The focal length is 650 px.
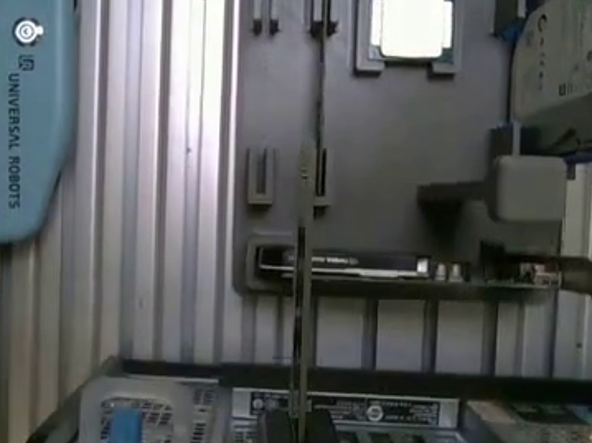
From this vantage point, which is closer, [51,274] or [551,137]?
[551,137]

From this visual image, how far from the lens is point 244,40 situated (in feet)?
1.352

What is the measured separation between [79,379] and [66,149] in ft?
0.492

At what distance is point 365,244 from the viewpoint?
1.368 ft

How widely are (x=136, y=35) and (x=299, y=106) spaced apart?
0.383ft

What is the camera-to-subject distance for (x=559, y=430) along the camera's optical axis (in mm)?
367

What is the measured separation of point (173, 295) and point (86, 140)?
0.115 m

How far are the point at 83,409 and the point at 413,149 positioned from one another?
0.254 m

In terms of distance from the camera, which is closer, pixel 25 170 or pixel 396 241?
pixel 25 170

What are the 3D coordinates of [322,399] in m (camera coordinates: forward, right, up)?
(0.408, 0.016, -0.112)

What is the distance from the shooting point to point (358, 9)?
0.406 meters

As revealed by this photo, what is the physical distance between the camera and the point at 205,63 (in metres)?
0.417

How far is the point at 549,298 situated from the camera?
1.432ft

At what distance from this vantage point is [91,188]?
16.21 inches

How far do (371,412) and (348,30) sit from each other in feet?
0.791

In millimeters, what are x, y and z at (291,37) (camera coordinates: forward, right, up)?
(413, -4, 117)

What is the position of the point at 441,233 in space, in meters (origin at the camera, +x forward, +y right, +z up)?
(0.422, 0.092, -0.007)

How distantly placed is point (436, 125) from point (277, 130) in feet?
0.329

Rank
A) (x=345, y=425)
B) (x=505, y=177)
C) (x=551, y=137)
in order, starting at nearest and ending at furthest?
(x=505, y=177) → (x=551, y=137) → (x=345, y=425)

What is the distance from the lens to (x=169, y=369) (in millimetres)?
413

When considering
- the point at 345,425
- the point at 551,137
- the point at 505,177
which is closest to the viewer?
the point at 505,177

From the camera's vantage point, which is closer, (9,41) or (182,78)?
(9,41)

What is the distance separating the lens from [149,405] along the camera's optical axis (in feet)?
0.901
